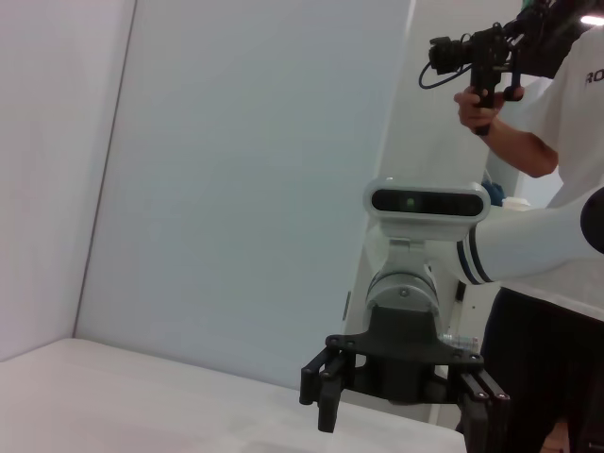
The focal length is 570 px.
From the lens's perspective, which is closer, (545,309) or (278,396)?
(278,396)

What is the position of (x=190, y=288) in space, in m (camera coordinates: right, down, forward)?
(-0.150, 0.084, 0.818)

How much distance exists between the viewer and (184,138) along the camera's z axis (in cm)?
79.1

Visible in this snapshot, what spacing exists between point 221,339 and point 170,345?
74mm

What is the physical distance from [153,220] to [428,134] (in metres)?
1.06

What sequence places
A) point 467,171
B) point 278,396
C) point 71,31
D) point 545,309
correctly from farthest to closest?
point 467,171 → point 545,309 → point 278,396 → point 71,31

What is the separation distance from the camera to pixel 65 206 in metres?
0.74

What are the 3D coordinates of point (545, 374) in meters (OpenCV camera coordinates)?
(0.411, 0.239, 0.957)

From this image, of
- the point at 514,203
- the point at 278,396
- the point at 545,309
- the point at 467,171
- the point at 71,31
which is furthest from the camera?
the point at 514,203

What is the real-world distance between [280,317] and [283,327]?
16 mm

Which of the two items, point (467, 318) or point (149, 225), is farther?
point (467, 318)

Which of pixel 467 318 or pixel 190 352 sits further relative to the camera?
pixel 467 318

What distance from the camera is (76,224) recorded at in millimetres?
776

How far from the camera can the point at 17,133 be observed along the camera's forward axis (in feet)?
2.00

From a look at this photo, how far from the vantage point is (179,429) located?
61.4 cm

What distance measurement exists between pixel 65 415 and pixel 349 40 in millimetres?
553

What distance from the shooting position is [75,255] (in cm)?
79.3

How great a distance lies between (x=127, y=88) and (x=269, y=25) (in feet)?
0.69

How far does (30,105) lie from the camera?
62.0cm

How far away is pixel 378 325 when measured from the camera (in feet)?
1.42

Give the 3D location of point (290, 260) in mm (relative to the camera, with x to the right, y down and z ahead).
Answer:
(-8, 45, 807)

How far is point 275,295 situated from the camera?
0.81 metres

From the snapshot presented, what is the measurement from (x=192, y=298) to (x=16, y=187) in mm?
284
